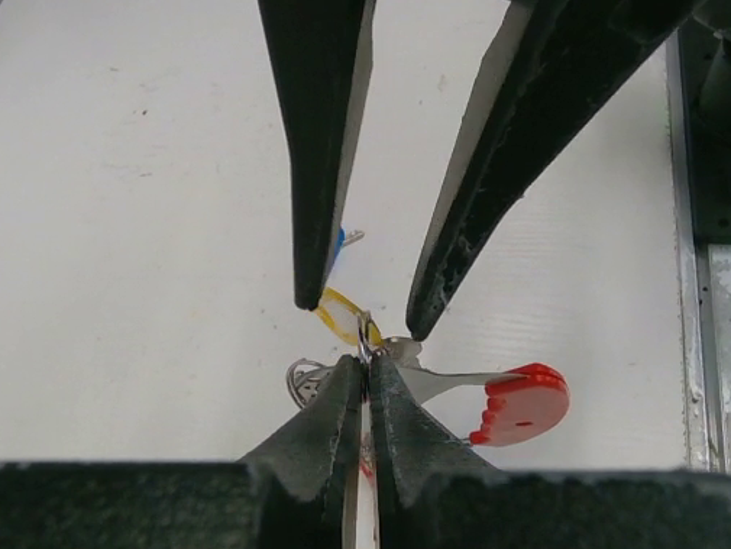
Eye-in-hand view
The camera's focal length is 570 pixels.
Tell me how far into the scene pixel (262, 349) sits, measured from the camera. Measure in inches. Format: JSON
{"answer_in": 15.4}
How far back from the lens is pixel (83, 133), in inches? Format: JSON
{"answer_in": 21.0}
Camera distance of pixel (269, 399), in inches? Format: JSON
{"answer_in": 14.7}
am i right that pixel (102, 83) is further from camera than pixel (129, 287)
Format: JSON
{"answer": true}
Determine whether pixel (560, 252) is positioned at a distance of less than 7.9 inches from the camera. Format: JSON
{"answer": false}
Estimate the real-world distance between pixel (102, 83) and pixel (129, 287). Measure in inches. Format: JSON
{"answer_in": 9.5}
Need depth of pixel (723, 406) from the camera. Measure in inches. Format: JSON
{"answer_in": 12.3}
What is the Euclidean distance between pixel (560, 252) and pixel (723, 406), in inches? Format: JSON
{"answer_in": 5.1}
